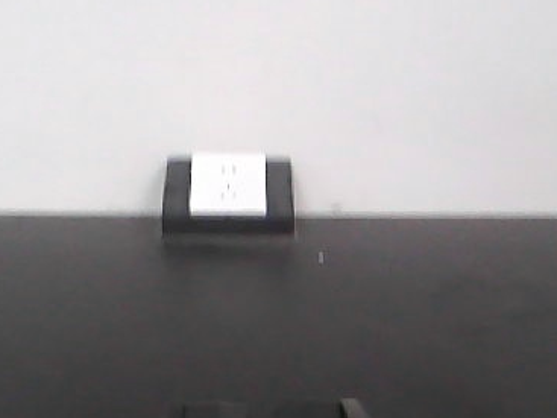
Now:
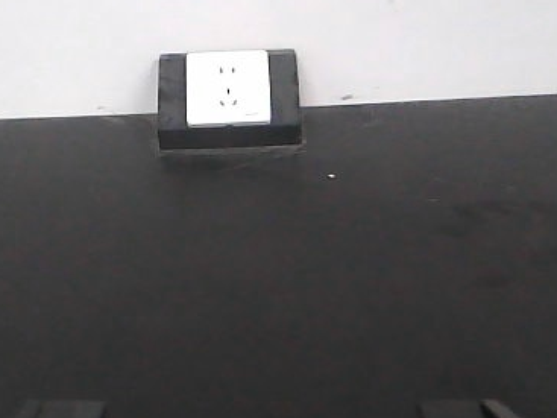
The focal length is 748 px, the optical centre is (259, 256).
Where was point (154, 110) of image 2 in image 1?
[159, 205]
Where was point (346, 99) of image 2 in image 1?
[337, 207]
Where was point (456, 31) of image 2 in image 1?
[435, 150]
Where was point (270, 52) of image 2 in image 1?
[268, 160]
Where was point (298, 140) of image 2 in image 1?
[291, 233]
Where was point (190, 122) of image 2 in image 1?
[192, 210]
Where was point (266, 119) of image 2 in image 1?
[262, 211]
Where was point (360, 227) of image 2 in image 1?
[347, 291]
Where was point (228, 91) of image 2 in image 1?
[228, 187]
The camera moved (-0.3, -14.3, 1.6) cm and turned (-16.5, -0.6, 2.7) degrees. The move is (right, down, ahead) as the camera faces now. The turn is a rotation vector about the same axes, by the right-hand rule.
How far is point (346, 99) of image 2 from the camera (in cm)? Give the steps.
In image 1: (337, 207)
Lens distortion: small
Corrected for the turn = (337, 207) rotated by (16.5, 0.6, -2.7) degrees = (342, -24)
Disparity in y = -24 − 99 = -123 px
Pixels from centre = -24 − 256 = -280 px
Depth = (focal length × move down − pixels from centre × move ahead) ÷ disparity = (748 × (-14.3) − (-280) × 1.6) ÷ (-123) = (-10696.4 − (-448)) ÷ (-123) = -10248.4 ÷ (-123) = 83.3 cm
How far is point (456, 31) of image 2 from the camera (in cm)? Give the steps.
In image 1: (435, 150)
Lens distortion: small
Corrected for the turn = (435, 150) rotated by (16.5, 0.6, -2.7) degrees = (449, -96)
Disparity in y = -96 − 31 = -127 px
Pixels from centre = -96 − 256 = -352 px
Depth = (focal length × move down − pixels from centre × move ahead) ÷ disparity = (748 × (-14.3) − (-352) × 1.6) ÷ (-127) = (-10696.4 − (-563.2)) ÷ (-127) = -10133.2 ÷ (-127) = 79.8 cm
